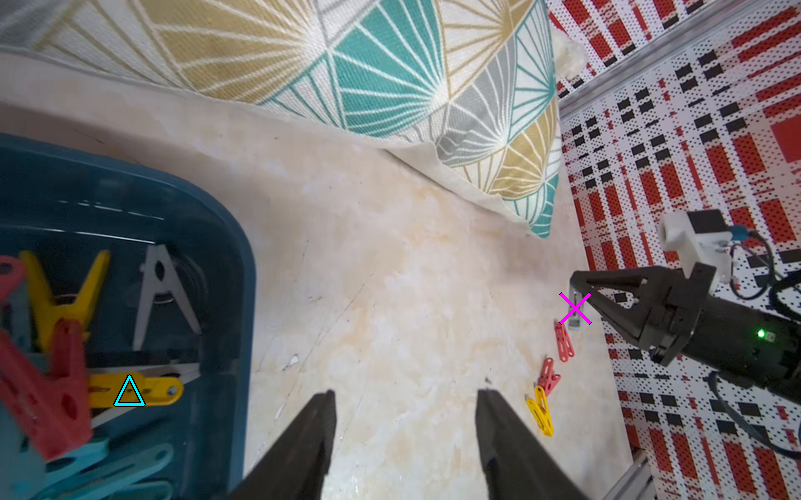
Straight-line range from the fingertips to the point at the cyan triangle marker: 13.6 cm.
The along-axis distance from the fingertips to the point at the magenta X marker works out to 19.0 cm.
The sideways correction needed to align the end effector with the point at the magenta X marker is 19.1 cm to the right.
